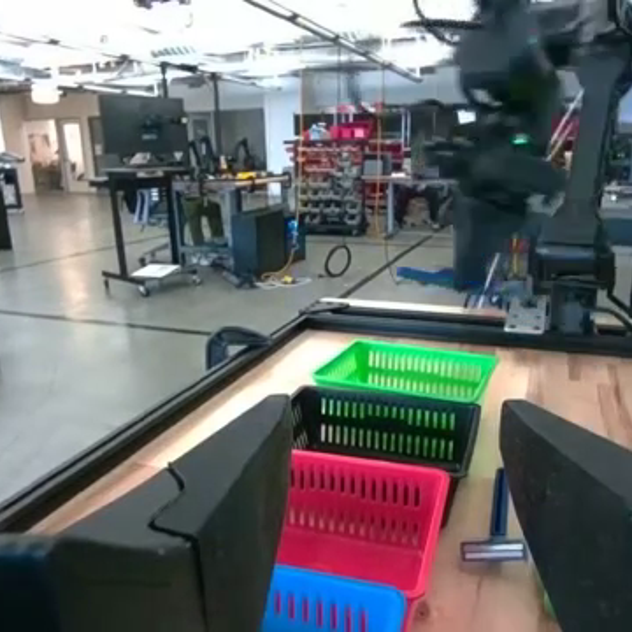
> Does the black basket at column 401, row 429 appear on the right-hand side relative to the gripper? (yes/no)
yes
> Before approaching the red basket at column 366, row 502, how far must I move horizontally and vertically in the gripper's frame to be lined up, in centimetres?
0.2 centimetres to the right, 18.3 centimetres down
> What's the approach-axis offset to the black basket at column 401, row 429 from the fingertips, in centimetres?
29.7 centimetres
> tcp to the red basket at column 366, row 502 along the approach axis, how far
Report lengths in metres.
0.212 metres
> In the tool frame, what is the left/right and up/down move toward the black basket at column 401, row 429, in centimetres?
3.3 centimetres to the right, 17.8 centimetres down
